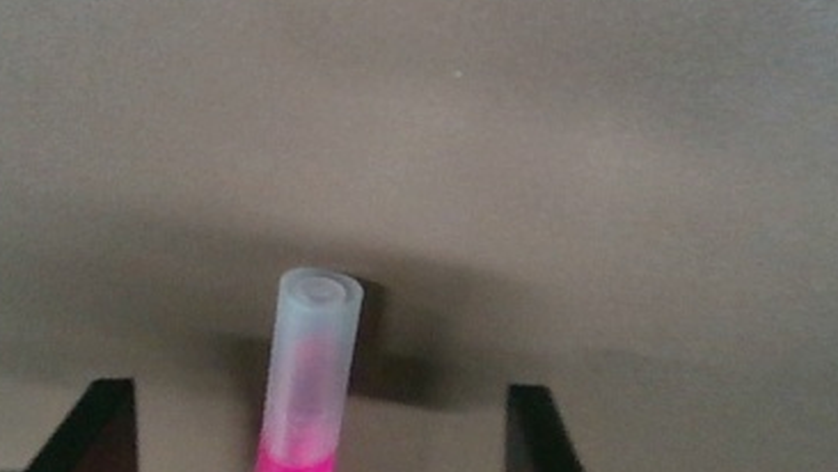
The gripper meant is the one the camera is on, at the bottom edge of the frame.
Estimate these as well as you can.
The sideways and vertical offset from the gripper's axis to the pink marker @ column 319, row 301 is 0 mm to the right and 29 mm up.
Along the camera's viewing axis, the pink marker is 163 mm out.
